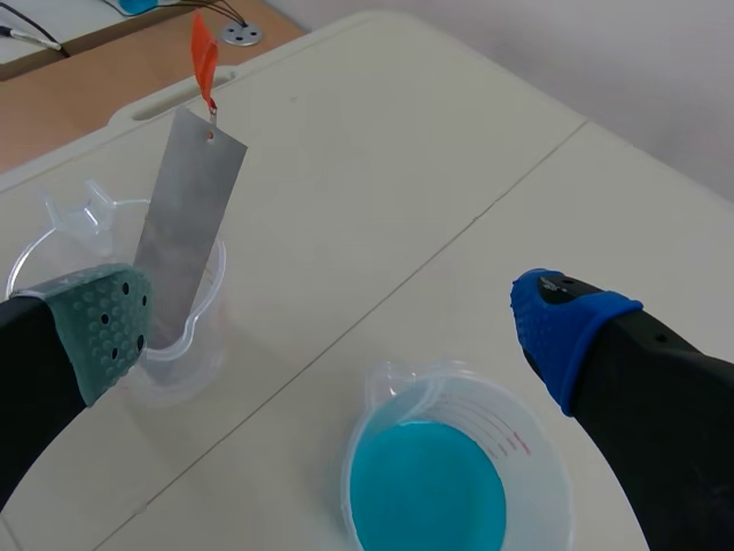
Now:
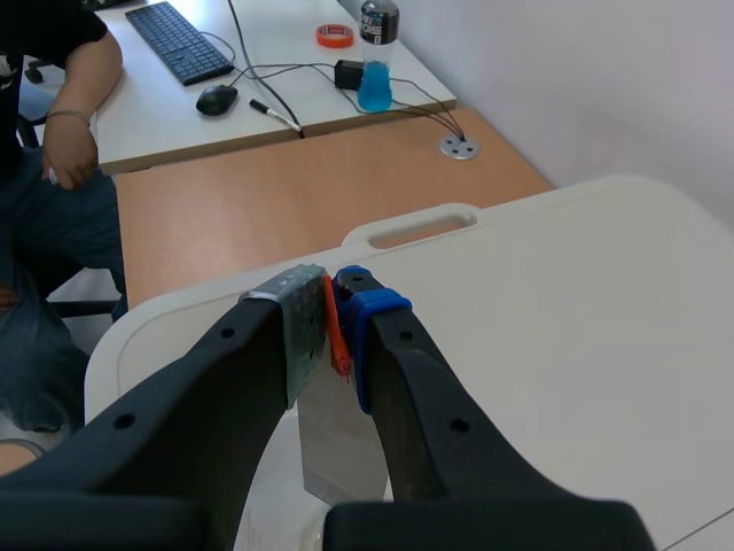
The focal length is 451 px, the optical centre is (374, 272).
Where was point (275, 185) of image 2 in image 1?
[52, 114]
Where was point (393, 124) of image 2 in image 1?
[168, 23]
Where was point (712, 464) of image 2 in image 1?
[451, 210]
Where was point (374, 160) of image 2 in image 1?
[157, 65]
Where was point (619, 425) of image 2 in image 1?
[380, 203]
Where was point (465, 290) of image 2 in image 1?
[234, 136]
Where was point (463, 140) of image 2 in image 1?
[245, 25]
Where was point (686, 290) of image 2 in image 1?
[426, 92]
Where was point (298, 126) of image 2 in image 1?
[57, 44]
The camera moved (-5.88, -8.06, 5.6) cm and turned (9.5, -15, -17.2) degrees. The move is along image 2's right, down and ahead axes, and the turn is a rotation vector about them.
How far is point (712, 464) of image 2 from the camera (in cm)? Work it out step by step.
Same point in image 1: (451, 210)
Lens distortion: small
With the camera's turn undone = (451, 210) rotated by (-9.5, 15, 17.2) degrees = (584, 329)
Shift in y = 329 - 464 = -135 px
Pixels from centre = 329 - 272 = 57 px
Depth = (focal length × move down - pixels from centre × move ahead) / shift = (451 × (-8.06) - 57 × 5.6) / (-135) = (-3635.06 - 319.2) / (-135) = -3954.26 / (-135) = 29.3 cm
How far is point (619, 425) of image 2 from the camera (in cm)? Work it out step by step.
Same point in image 1: (380, 203)
Lens distortion: small
With the camera's turn undone = (380, 203) rotated by (-9.5, 15, 17.2) degrees = (509, 299)
Shift in y = 299 - 425 = -126 px
Pixels from centre = 299 - 272 = 27 px
Depth = (focal length × move down - pixels from centre × move ahead) / shift = (451 × (-8.06) - 27 × 5.6) / (-126) = (-3635.06 - 151.2) / (-126) = -3786.26 / (-126) = 30.0 cm
